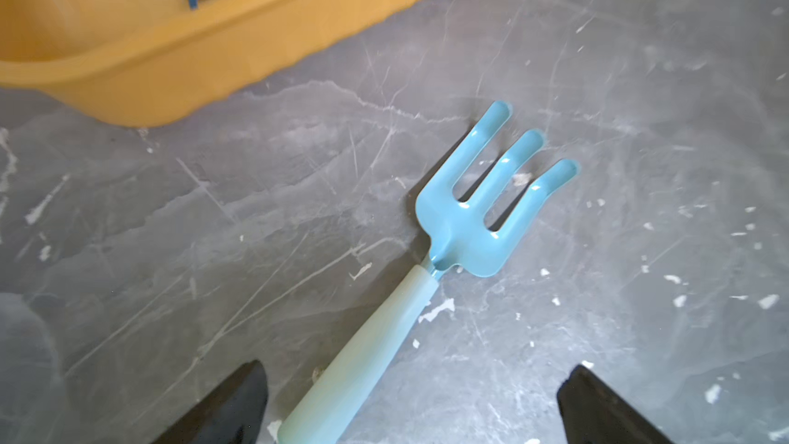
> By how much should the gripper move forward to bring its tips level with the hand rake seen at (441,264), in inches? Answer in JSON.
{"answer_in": 3.4}
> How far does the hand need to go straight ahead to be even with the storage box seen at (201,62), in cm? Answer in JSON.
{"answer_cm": 10.1}
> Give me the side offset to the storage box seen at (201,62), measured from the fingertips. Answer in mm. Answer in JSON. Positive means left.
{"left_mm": 100}
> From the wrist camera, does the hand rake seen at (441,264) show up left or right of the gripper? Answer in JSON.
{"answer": "right"}
